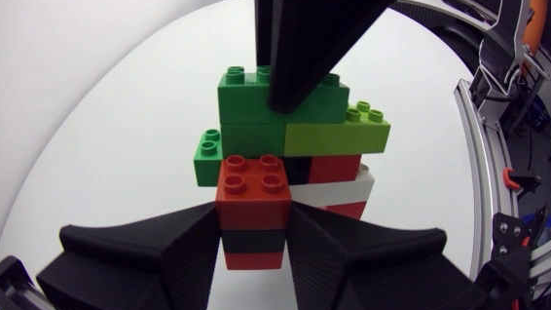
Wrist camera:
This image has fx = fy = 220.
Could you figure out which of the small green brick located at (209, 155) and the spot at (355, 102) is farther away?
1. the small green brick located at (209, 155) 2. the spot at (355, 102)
2.
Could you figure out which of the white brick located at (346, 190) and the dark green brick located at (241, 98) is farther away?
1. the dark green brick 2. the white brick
2.
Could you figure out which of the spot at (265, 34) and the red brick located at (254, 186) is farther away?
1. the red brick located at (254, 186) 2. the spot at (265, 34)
2.
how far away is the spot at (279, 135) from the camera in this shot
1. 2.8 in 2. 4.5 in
2.
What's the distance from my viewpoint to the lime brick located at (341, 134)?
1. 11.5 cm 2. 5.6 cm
1.
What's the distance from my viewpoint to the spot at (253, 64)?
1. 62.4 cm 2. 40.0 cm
2.
